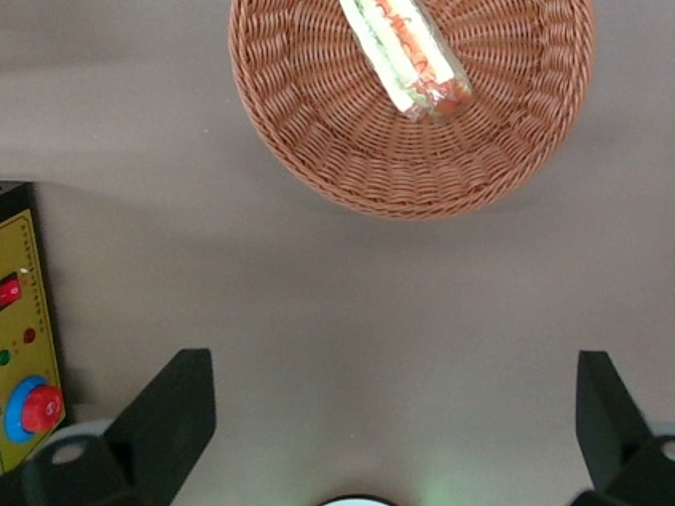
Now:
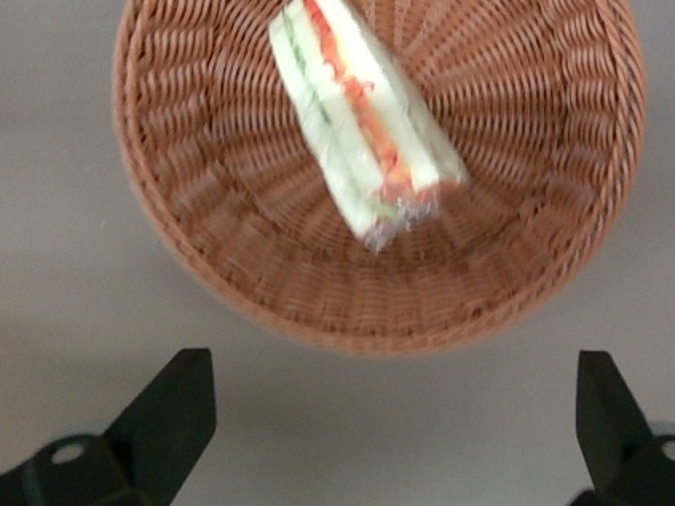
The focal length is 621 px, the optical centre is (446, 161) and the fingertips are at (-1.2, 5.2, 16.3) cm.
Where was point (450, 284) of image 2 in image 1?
[458, 171]
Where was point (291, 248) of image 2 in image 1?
[344, 146]
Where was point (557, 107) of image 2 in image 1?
[536, 45]
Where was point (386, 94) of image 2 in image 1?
[419, 25]
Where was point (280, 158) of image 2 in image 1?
[338, 80]
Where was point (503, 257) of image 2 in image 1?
[496, 152]
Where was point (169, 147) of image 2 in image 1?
[264, 69]
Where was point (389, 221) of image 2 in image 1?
[421, 105]
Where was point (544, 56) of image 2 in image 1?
[527, 8]
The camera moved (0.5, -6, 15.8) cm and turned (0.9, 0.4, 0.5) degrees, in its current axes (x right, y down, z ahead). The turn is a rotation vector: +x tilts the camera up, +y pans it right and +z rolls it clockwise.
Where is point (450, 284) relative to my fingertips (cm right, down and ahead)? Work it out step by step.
In image 1: (458, 171)
Lens distortion: small
With the camera's turn undone = (458, 171) rotated by (-0.9, -0.4, -0.5) degrees = (454, 181)
Parallax in y = 181 - 284 = -103 px
Pixels from centre = 181 - 161 = 20 px
Depth = (focal length * move down - pixels from centre * move ahead) / parallax = (621 * (-6) - 20 * 15.8) / (-103) = (-3726 - 316) / (-103) = -4042 / (-103) = 39.2 cm
Right of the camera = (x - centre x) * depth / focal length = (450 - 446) * 39.2 / 621 = 0.3 cm
Down from the camera = (y - centre y) * depth / focal length = (284 - 161) * 39.2 / 621 = 7.8 cm
Offset = (right, down, depth) - fingertips = (0.3, 7.8, 39.2) - (-1.2, 5.2, 16.3) = (1.5, 2.6, 22.9) cm
Between the fingers? no
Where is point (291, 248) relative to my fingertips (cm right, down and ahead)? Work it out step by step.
In image 1: (344, 146)
Lens distortion: small
With the camera's turn undone = (344, 146) rotated by (-0.9, -0.4, -0.5) degrees = (339, 157)
Parallax in y = 157 - 248 = -91 px
Pixels from centre = 157 - 161 = -4 px
Depth = (focal length * move down - pixels from centre * move ahead) / parallax = (621 * (-6) - (-4) * 15.8) / (-91) = (-3726 - (-63.2)) / (-91) = -3662.8 / (-91) = 40.3 cm
Right of the camera = (x - centre x) * depth / focal length = (291 - 446) * 40.3 / 621 = -10.1 cm
Down from the camera = (y - centre y) * depth / focal length = (248 - 161) * 40.3 / 621 = 5.6 cm
Offset = (right, down, depth) - fingertips = (-10.1, 5.6, 40.3) - (-1.2, 5.2, 16.3) = (-8.9, 0.4, 24.0) cm
Between the fingers? no
